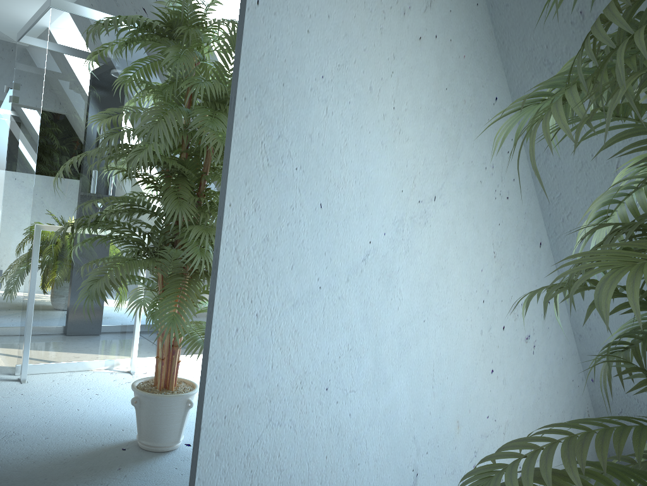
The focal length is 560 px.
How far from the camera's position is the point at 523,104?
992mm

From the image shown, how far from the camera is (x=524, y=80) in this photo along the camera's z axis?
1.92m

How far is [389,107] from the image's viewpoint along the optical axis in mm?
1641

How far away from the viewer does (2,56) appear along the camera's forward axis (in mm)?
1051

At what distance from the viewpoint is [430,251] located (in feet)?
5.94

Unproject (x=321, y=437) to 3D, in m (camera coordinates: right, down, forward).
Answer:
(0.00, 0.55, 1.60)

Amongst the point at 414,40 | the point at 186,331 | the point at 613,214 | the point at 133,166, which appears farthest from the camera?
the point at 414,40

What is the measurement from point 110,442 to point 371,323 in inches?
30.7

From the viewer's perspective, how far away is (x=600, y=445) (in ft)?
2.18

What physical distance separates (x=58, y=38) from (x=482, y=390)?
1.73 metres

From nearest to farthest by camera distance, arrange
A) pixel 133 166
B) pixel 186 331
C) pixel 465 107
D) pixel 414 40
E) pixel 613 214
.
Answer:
pixel 613 214
pixel 133 166
pixel 186 331
pixel 414 40
pixel 465 107

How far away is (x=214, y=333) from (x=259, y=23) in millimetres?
759

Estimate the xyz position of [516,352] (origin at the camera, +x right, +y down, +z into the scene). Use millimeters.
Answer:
(746, 421, 2165)

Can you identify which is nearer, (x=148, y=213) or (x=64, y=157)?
(x=64, y=157)

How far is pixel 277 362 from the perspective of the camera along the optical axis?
148 cm

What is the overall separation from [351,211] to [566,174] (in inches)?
35.8

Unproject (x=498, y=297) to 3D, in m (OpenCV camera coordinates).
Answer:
(0.65, 0.20, 2.06)

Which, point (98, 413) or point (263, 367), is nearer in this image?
point (98, 413)

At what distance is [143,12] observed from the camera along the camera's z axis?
3.94 feet

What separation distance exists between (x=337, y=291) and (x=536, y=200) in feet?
3.33

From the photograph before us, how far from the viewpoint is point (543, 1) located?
5.67 ft

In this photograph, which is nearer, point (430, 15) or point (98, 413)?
point (98, 413)

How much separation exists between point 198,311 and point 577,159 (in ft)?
4.59
